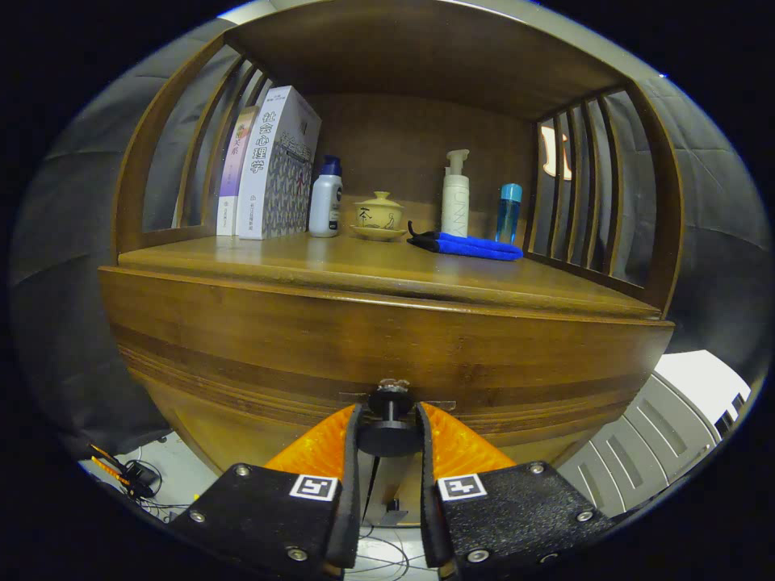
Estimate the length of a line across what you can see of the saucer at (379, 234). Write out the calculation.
Real span ~ 6.7 cm
Edge pixels: (355, 231), (402, 235)
Span in the image = sqrt((402 - 355)**2 + (235 - 231)**2) = 47 px
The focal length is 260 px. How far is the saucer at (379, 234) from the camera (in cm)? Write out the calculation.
Distance from the camera = focal length * real span / span in the image = 260 * 6.7 / 47 = 37.1 cm
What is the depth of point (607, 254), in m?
0.25
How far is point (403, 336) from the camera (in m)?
0.15
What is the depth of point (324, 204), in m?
0.33
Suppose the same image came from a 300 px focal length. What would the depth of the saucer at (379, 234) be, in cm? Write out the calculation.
Distance from the camera = focal length * real span / span in the image = 300 * 6.7 / 47 = 42.8 cm
